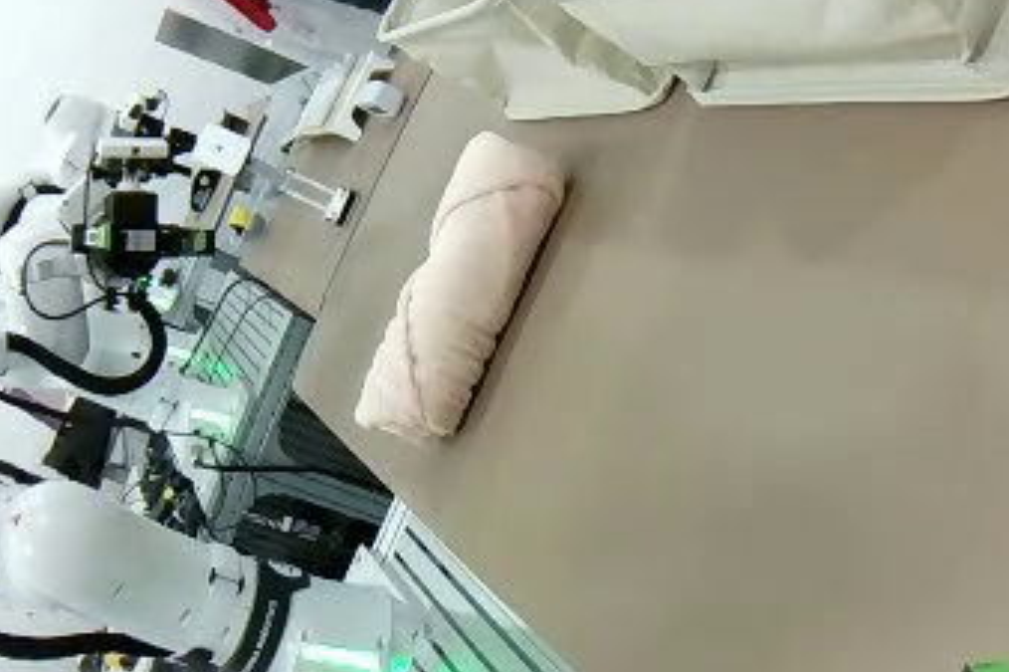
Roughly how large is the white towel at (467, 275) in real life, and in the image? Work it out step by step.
Real span ≈ 20.9 cm
Endpoints: (395, 434), (524, 151)
Apparent span = √((524 − 395)² + (434 − 151)²) = 311 px
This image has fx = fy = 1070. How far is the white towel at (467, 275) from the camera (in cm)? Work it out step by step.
Distance = focal length × real span ÷ apparent span = 1070 × 20.9 ÷ 311 = 71.9 cm
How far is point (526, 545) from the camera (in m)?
0.607
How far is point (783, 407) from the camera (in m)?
0.469
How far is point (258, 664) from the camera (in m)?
0.990
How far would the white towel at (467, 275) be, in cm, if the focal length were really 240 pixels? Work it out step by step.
Distance = focal length × real span ÷ apparent span = 240 × 20.9 ÷ 311 = 16.1 cm
